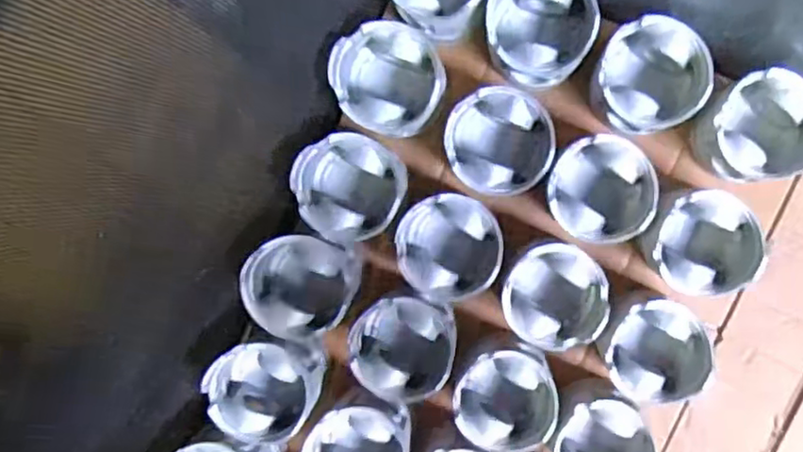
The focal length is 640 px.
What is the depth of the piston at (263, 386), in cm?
59.2
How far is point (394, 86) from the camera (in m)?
0.537
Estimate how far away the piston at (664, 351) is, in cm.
60.5
